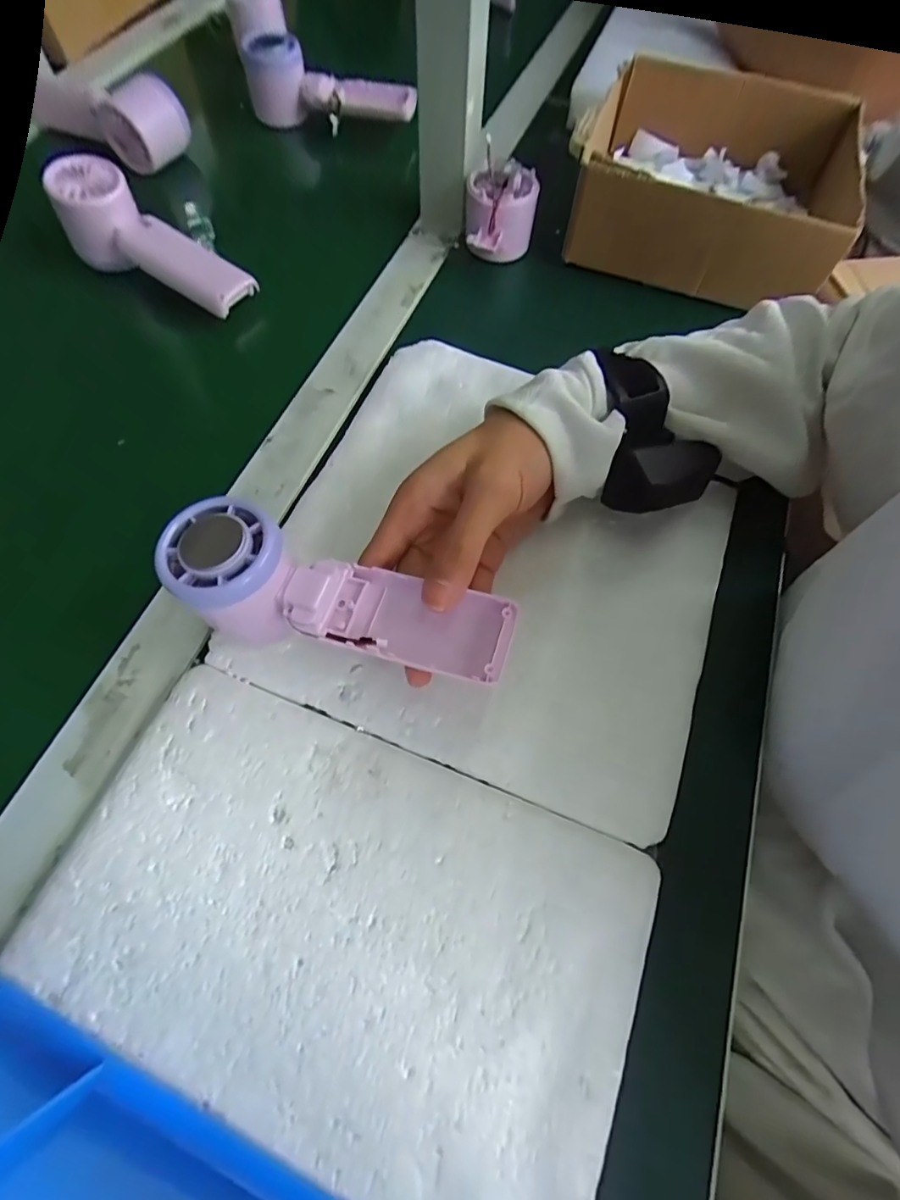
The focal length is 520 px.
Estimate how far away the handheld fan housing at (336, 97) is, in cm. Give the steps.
Edge pixels: (239, 48), (410, 122)
True size ≈ 17.9 cm
Size in the image = √((410 - 239)² + (122 - 48)²) = 186 px
Depth = focal length · true size / size in the image = 520 · 17.9 / 186 = 50.0 cm
